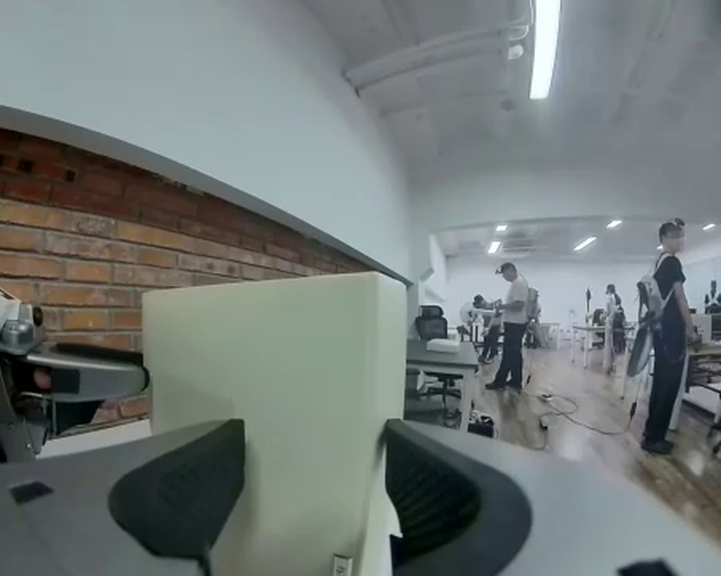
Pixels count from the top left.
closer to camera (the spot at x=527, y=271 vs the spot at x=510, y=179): The spot at x=510, y=179
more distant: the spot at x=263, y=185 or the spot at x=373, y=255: The spot at x=373, y=255
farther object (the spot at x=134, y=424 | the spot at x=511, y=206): The spot at x=511, y=206
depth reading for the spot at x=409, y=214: 2.99 m
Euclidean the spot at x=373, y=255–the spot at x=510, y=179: 2.17 m
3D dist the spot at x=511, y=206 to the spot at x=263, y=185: 2.84 m
